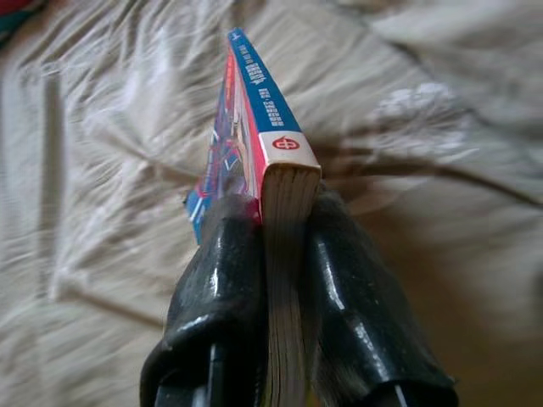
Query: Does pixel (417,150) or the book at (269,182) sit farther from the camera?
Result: The farther one is pixel (417,150).
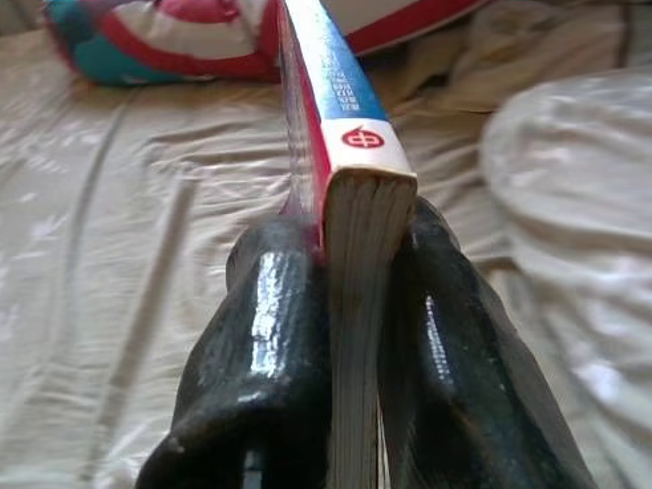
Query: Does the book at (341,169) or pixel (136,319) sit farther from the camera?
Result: The farther one is pixel (136,319).
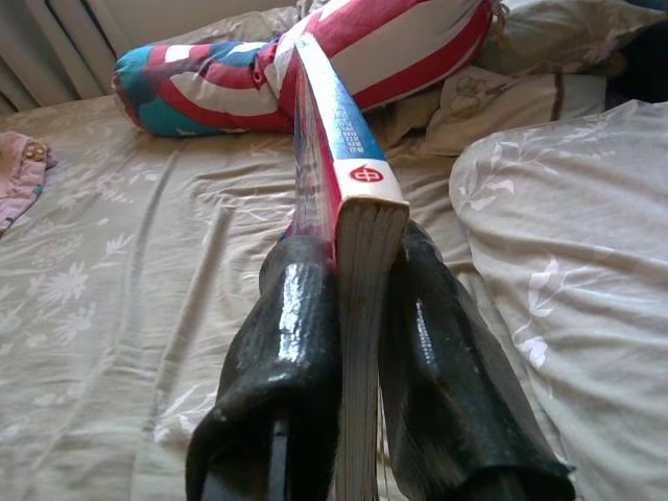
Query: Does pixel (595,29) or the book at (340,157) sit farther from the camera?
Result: The farther one is pixel (595,29).
